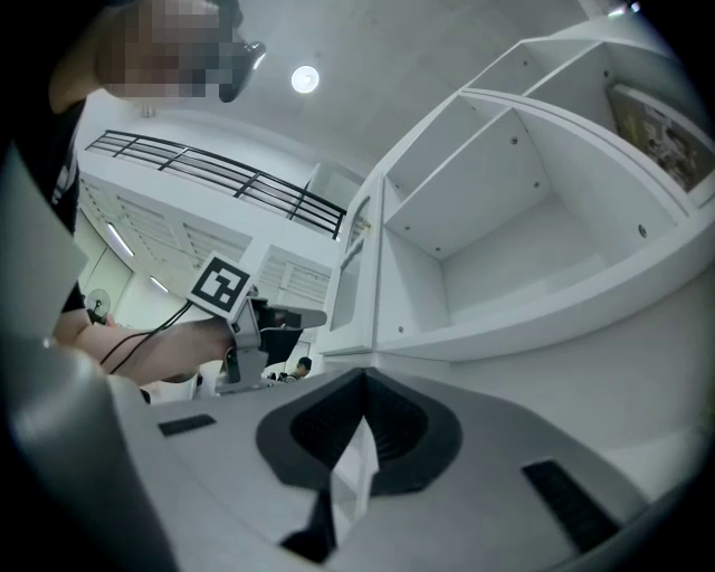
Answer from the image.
<question>What distance is the spot at <446, 246> from the camera at in metres?</question>
<answer>0.471 m.</answer>
<question>At what distance from the camera does the spot at <398, 199> appear in metres?</question>
<answer>0.560 m.</answer>
<question>How far apart, point to point, are the spot at <444, 261> and the spot at <439, 202> in metres?</question>
<answer>0.221 m.</answer>
<question>I'd like to know how much farther the spot at <293, 135> is than the spot at <423, 268> from where the camera is. [metres]</question>
<answer>2.232 m.</answer>
<question>Straight-line distance, the spot at <293, 135> to the spot at <423, 268> in metres?</question>
<answer>4.109 m.</answer>
